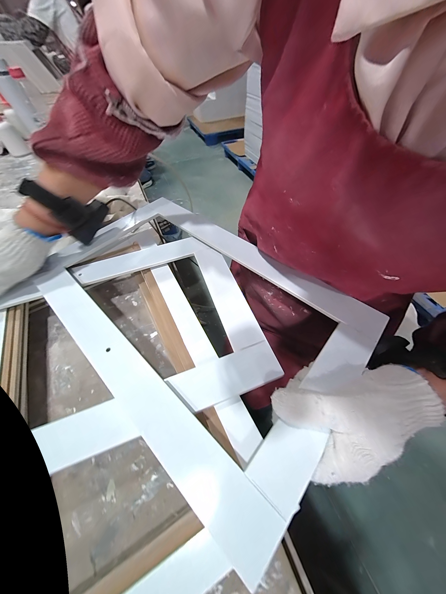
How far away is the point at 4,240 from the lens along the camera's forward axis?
0.788ft

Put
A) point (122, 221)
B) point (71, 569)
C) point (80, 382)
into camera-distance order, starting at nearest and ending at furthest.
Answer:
point (71, 569)
point (80, 382)
point (122, 221)

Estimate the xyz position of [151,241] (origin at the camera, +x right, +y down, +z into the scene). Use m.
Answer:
(-0.131, -0.105, 0.372)

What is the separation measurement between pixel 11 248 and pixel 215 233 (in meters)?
0.259

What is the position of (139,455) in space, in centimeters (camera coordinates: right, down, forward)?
(-9.1, 17.5, 22.9)

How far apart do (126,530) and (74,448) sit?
3.79 inches

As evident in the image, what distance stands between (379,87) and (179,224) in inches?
11.72

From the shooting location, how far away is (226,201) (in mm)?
2250

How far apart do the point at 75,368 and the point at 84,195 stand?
9.27 inches

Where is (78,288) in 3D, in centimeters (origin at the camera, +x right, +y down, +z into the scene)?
(-19.7, -1.2, 28.0)

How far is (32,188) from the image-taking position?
9.21 inches

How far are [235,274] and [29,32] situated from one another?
2300 mm

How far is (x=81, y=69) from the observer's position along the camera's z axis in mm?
174

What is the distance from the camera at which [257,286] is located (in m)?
0.327

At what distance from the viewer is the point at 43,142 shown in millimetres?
202

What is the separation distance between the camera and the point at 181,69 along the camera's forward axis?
160mm

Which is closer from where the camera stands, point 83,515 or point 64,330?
point 83,515

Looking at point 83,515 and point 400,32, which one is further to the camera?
point 83,515

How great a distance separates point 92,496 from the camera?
212mm

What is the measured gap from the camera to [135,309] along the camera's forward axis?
1.120 ft

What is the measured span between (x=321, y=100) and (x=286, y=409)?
21.8cm

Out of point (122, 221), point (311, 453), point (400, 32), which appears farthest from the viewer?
point (122, 221)

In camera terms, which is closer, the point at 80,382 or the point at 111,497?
the point at 111,497
